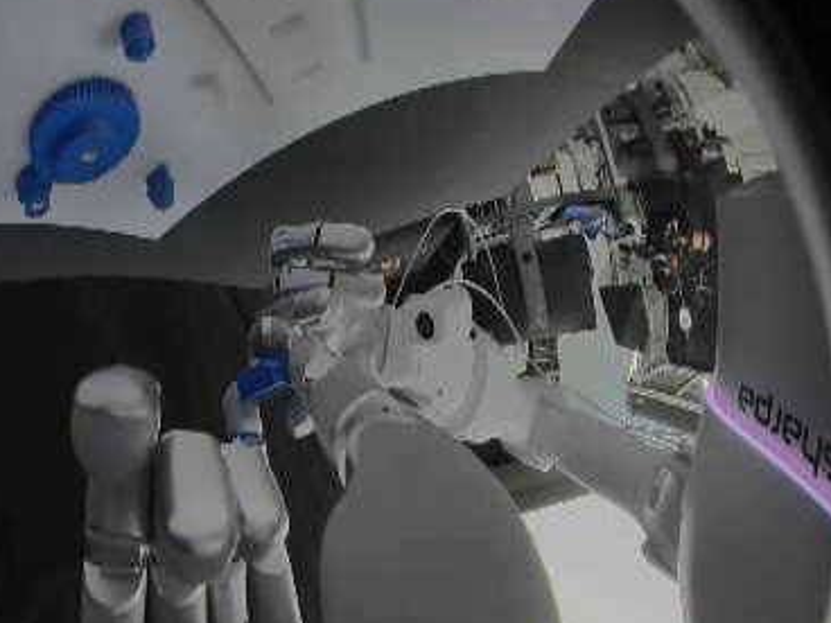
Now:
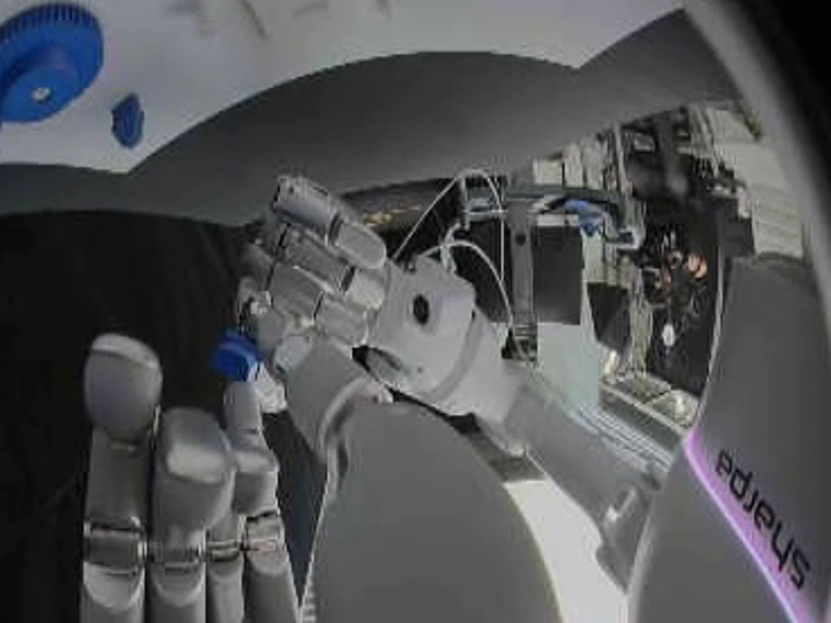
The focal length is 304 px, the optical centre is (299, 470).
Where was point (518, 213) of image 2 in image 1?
[521, 232]
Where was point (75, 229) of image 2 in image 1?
[107, 302]
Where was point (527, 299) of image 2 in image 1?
[541, 315]
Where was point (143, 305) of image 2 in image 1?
[174, 372]
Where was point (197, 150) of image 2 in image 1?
[221, 213]
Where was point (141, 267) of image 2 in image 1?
[170, 336]
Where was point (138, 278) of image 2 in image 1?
[168, 346]
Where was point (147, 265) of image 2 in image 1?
[176, 333]
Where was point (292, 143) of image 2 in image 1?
[304, 199]
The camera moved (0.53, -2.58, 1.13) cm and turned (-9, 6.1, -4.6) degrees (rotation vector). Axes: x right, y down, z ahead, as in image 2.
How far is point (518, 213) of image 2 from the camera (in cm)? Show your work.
Match in image 1: (521, 232)
Lens distortion: too large to triangulate
Estimated depth ≈ 80.3 cm
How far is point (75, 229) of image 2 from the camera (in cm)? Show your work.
Match in image 1: (107, 302)
Lens distortion: too large to triangulate
Estimated depth ≈ 54.0 cm
